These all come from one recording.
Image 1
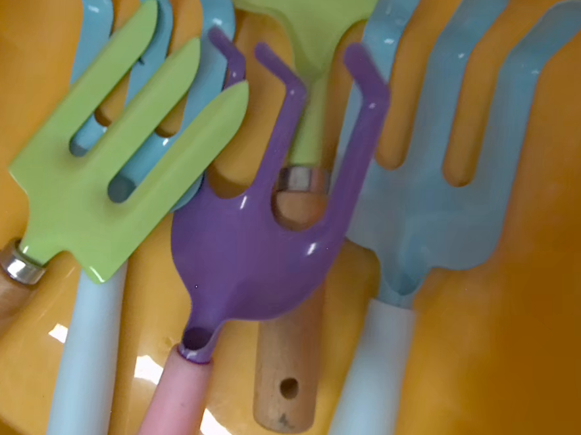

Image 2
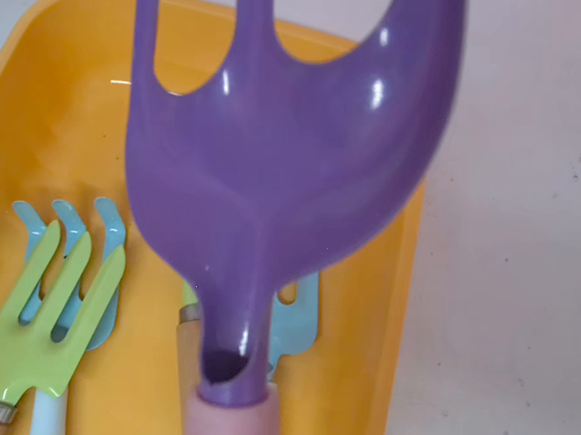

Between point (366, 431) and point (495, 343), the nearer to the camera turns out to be point (366, 431).
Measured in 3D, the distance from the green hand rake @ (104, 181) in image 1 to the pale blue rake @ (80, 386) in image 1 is 75 mm.
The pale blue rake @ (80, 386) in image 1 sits 162 mm from the camera.
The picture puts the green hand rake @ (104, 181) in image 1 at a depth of 163 mm.
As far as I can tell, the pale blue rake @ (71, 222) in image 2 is 274 mm from the camera.
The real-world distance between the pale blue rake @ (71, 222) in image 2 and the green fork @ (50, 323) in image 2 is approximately 62 mm.
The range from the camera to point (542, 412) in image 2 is 283 mm.
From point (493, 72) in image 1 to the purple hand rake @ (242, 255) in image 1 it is 114 mm.
